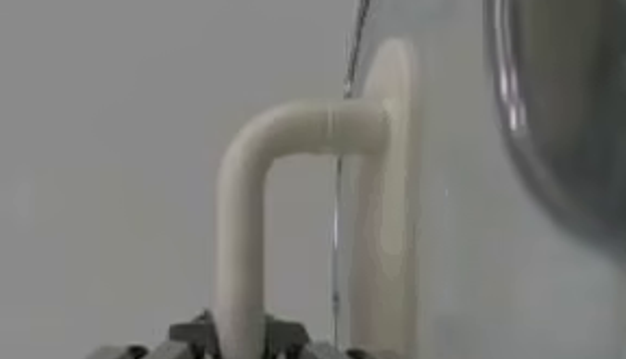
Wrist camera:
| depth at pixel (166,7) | 53 centimetres |
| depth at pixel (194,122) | 54 centimetres |
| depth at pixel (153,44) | 53 centimetres |
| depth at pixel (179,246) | 54 centimetres |
